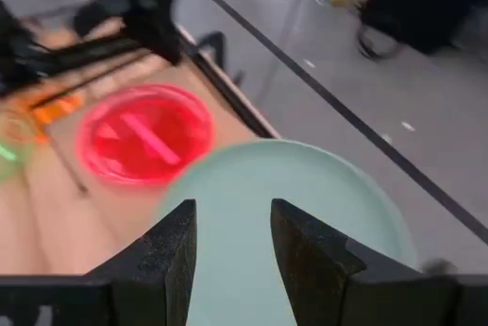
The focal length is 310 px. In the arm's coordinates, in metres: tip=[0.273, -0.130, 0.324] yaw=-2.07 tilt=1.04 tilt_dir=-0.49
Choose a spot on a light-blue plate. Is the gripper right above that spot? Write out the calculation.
Light-blue plate: at (260, 171)
Going straight down, the gripper lands at: (225, 310)
Error right in the image: about 0.038 m
Error up in the image: about 0.128 m
Image right, in the arm's axes = (cos(yaw), sin(yaw)) = (cos(-2.07), sin(-2.07)) = (-0.479, -0.878)
Image up, in the arm's axes = (-sin(yaw), cos(yaw)) = (0.878, -0.479)
Move = error right * image right + error up * image up = 0.038 * (-0.479, -0.878) + 0.128 * (0.878, -0.479) = (0.094, -0.095) m
New position = tip + move = (0.273, -0.130) + (0.094, -0.095) = (0.367, -0.225) m
Length of the move = sqrt(0.094^2 + (-0.095)^2) = 0.134 m
Lined up (within 0.02 m)? 0.134 >= 0.02, so no
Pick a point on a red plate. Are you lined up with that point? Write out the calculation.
Red plate: at (146, 130)
Going straight down, the gripper lands at: (225, 310)
Error right in the image: about -0.092 m
Error up in the image: about 0.212 m
Image right, in the arm's axes = (cos(yaw), sin(yaw)) = (cos(-2.07), sin(-2.07)) = (-0.479, -0.878)
Image up, in the arm's axes = (-sin(yaw), cos(yaw)) = (0.878, -0.479)
Move = error right * image right + error up * image up = -0.092 * (-0.479, -0.878) + 0.212 * (0.878, -0.479) = (0.230, -0.021) m
New position = tip + move = (0.273, -0.130) + (0.230, -0.021) = (0.503, -0.151) m
Length of the move = sqrt(0.230^2 + (-0.021)^2) = 0.231 m
Lined up (within 0.02 m)? 0.231 >= 0.02, so no
